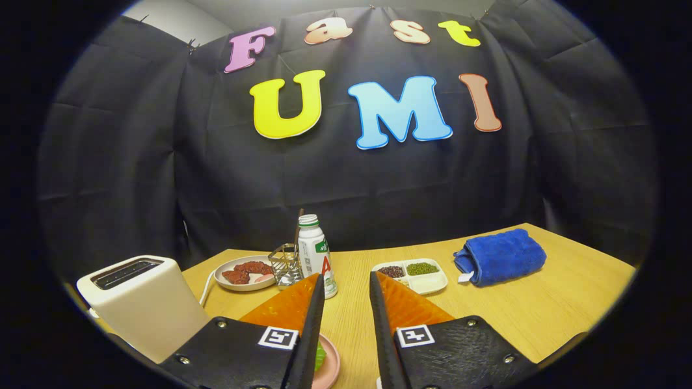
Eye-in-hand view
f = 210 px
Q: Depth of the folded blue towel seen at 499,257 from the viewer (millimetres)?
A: The distance between the lens and the folded blue towel seen at 499,257 is 326 mm.
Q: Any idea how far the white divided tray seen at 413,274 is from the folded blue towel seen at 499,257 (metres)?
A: As the crow flies, the white divided tray seen at 413,274 to the folded blue towel seen at 499,257 is 0.19 m.
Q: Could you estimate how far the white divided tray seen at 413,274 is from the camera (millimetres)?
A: Measured from the camera, the white divided tray seen at 413,274 is 422 mm away.
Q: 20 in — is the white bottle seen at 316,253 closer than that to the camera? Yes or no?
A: yes
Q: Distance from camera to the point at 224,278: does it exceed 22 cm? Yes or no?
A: yes
